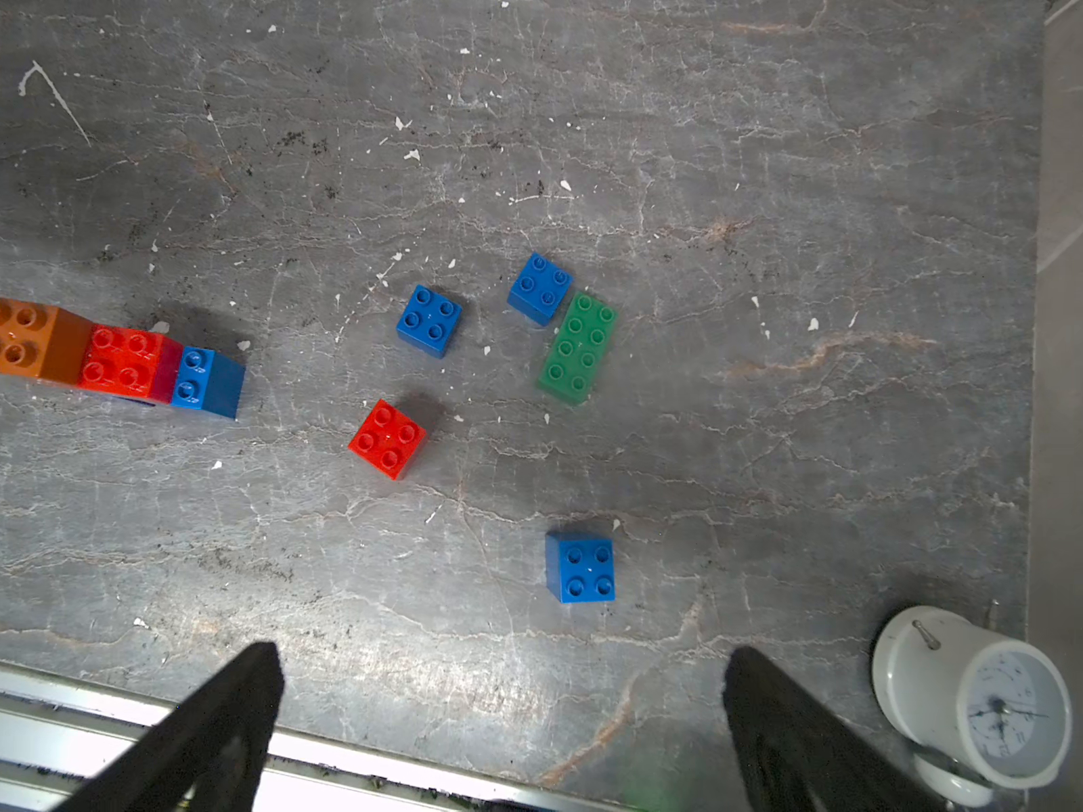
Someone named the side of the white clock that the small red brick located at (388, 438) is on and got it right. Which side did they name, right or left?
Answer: left
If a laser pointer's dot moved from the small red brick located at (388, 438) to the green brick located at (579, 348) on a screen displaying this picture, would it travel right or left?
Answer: right
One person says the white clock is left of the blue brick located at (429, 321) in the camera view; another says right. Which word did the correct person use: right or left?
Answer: right
